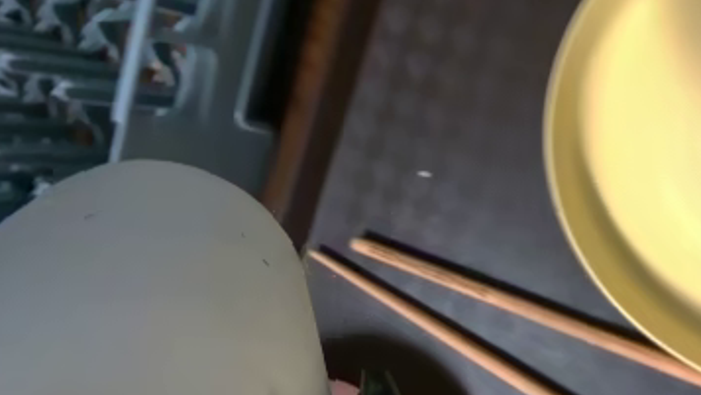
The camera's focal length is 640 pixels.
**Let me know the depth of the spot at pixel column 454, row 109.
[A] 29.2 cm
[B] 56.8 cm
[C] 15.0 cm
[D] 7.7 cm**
A

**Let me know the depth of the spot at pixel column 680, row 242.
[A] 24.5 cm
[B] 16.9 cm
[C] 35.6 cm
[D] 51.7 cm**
A

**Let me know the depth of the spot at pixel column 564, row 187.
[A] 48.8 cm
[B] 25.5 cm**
B

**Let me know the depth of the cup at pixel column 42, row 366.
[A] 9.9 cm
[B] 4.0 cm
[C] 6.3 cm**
C

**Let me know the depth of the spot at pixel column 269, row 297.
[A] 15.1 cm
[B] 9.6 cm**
B

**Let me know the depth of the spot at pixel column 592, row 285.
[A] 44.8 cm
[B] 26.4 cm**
B

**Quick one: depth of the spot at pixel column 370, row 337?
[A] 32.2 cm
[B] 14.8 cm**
A

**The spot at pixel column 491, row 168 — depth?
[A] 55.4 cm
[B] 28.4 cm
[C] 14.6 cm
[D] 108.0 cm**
B

